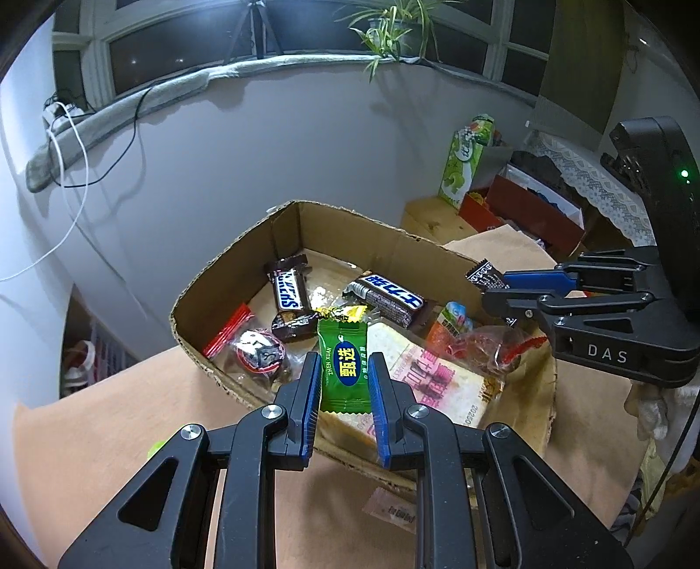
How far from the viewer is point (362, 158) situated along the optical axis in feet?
1.980

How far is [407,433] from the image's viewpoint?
72 millimetres

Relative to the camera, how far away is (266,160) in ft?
1.621

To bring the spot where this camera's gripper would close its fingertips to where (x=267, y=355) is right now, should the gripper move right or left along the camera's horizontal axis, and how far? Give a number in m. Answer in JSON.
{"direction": "left", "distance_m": 0.052}

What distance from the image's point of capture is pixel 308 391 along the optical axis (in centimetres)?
8.8

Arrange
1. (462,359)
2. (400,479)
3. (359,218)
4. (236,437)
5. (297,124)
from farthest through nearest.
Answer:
(297,124) > (359,218) > (462,359) > (400,479) > (236,437)

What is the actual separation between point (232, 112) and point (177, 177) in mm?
164

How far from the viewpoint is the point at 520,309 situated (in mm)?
130

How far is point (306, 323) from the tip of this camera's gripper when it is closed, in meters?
0.082

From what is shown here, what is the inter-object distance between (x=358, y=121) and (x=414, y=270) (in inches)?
18.24

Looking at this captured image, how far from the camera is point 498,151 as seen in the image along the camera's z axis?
644 mm

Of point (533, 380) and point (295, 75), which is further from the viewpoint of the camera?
point (295, 75)

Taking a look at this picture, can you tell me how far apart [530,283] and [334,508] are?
20.3 cm

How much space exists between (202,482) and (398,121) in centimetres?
71.7

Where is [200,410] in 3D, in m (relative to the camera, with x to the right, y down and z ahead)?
(-0.113, 0.094, 0.175)

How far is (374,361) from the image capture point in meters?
0.108

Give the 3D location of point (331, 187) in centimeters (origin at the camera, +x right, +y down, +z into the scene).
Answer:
(-3.3, -25.3, 62.5)

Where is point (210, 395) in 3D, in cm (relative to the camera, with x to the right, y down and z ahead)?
(-10.7, 8.4, 18.4)

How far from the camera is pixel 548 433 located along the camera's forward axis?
11.2cm

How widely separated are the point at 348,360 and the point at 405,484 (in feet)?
0.232

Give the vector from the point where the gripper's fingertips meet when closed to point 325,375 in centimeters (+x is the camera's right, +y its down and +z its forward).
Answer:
(-0.8, 0.2, -1.8)

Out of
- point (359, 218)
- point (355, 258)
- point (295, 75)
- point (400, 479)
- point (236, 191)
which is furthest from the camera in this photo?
point (236, 191)

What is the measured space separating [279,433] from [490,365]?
15.1 centimetres

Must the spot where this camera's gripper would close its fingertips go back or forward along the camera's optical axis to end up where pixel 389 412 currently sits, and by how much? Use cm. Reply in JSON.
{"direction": "back", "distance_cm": 5.1}

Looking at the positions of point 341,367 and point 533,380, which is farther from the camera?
point 533,380

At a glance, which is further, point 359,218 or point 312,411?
point 359,218

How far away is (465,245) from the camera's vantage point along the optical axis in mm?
311
